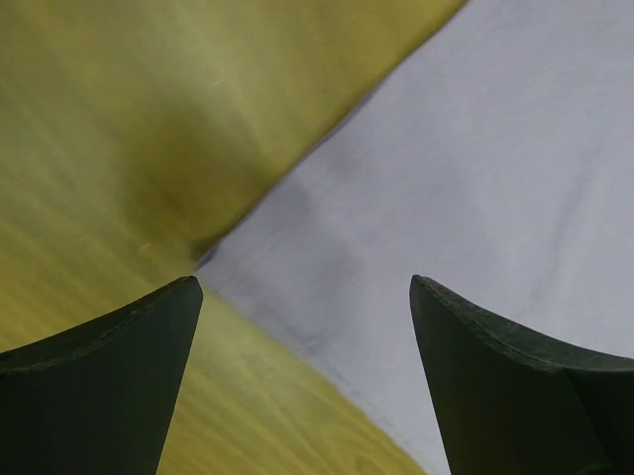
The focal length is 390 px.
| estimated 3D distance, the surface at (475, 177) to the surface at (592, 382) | 185 mm |
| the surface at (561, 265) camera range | 264 mm |
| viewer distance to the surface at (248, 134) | 177 mm |
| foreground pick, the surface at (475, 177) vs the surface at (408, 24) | the surface at (408, 24) |
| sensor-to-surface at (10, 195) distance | 155 mm |
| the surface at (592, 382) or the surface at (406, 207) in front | the surface at (592, 382) |
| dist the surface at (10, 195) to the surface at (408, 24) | 191 mm |
